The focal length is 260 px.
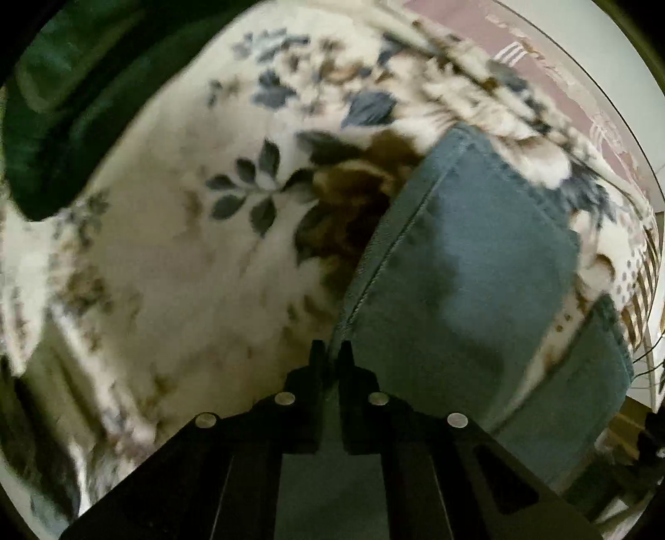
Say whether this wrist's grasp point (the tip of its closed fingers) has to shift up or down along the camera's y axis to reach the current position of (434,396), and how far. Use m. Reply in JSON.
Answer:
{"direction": "down", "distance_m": 0.040}

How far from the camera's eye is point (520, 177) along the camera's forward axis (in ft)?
0.484

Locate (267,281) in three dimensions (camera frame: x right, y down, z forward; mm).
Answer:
(-42, -1, 166)

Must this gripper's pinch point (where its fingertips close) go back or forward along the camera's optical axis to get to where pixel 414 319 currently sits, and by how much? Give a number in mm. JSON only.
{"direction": "forward", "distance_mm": 25}

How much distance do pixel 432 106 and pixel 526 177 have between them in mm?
94

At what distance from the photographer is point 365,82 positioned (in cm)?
15.6

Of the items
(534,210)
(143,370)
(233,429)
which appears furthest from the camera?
(143,370)

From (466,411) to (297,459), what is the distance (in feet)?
0.432

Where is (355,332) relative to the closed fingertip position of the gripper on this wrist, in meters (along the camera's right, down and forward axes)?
(0.014, -0.006, 0.024)

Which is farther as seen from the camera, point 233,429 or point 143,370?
point 143,370

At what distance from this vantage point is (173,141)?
0.163 m

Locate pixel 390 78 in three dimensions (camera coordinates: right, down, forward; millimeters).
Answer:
(49, -166, 155)

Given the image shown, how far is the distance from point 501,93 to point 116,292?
400mm

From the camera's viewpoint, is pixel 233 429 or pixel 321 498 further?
pixel 321 498

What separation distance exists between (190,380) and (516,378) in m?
0.258

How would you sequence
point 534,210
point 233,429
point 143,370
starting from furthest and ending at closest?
point 143,370 → point 534,210 → point 233,429

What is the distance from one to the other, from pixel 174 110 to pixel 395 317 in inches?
10.03

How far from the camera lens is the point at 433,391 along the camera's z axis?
0.496 feet

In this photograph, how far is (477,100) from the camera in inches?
5.79

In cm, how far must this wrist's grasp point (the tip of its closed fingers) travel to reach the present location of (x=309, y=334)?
3.8

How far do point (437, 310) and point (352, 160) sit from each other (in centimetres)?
11.4

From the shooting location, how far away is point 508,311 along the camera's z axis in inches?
5.92

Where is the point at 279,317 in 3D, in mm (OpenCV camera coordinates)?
(-34, 24, 166)

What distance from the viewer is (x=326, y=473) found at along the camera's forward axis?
159 millimetres

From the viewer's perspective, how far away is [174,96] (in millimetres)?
159

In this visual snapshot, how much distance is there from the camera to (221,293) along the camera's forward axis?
16.8cm
